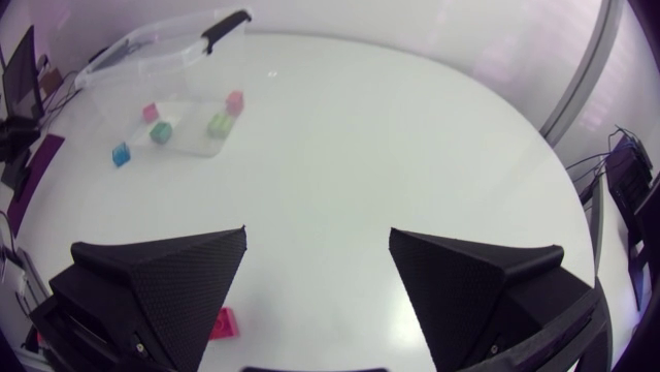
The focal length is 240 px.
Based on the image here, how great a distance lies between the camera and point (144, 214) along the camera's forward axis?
26.4 centimetres

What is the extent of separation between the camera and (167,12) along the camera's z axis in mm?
602

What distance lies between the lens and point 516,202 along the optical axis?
0.302 metres

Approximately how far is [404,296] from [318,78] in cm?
43.2

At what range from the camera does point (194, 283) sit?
0.060 m

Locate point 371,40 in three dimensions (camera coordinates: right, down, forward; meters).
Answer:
(0.155, -0.405, 0.621)

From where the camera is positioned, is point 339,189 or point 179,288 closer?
point 179,288

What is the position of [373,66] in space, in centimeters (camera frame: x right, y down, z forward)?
(13.0, -26.3, 52.3)

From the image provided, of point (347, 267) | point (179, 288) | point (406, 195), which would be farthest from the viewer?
point (406, 195)

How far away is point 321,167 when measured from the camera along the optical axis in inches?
12.88

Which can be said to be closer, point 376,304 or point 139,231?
point 376,304

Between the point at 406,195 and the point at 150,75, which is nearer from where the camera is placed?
the point at 150,75

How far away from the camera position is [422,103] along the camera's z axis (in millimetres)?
439

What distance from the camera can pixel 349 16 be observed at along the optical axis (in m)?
0.573

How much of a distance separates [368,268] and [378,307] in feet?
0.155

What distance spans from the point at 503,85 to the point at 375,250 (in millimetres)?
762

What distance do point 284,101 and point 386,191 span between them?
0.809ft

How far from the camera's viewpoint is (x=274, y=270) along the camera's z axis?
23.9 cm

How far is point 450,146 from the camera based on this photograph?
369 millimetres

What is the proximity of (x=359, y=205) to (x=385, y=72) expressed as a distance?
36.6 cm

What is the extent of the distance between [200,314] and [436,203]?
0.313 meters

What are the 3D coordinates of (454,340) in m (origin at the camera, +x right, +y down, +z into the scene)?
(0.041, 0.051, 0.049)

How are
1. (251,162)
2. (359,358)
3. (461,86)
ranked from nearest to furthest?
(359,358) < (251,162) < (461,86)
